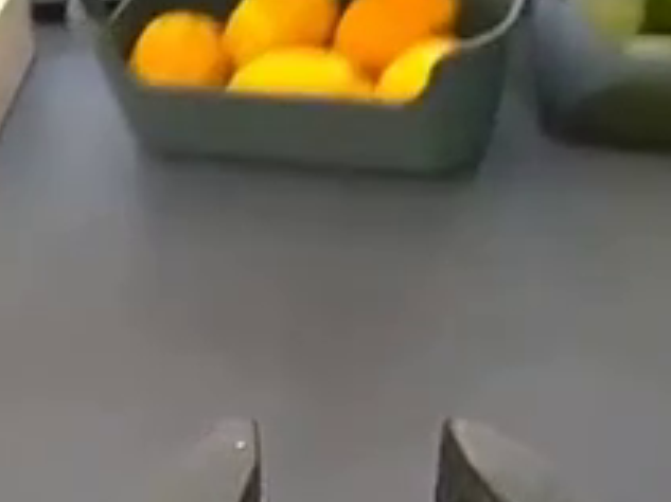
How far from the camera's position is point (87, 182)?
0.500 m

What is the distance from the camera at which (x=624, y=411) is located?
378 millimetres

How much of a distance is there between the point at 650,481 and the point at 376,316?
123mm

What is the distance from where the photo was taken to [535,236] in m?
0.448

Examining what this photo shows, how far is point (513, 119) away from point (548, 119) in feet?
0.067

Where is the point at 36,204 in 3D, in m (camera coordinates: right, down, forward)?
(-0.145, -0.022, 0.491)

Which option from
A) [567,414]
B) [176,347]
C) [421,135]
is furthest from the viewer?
[421,135]

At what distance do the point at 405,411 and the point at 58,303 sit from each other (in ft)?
0.525

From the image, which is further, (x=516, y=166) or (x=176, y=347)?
(x=516, y=166)

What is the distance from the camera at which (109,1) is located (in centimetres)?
52.5

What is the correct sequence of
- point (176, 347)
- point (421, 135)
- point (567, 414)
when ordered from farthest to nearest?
point (421, 135)
point (176, 347)
point (567, 414)

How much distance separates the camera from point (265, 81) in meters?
0.473

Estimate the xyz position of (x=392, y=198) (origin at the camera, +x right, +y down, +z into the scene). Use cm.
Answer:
(2.5, -2.4, 47.5)

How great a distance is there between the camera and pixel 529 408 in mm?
382

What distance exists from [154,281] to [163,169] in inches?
3.08

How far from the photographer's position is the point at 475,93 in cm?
45.1

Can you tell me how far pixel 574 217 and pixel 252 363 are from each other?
6.16 inches

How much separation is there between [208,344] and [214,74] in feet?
0.475

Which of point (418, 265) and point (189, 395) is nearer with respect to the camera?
point (189, 395)

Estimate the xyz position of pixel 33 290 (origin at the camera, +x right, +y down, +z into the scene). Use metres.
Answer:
(-0.134, 0.018, 0.447)

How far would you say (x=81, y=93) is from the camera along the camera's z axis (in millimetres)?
558

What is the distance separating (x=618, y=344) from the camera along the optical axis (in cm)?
40.1

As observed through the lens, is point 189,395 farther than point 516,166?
No
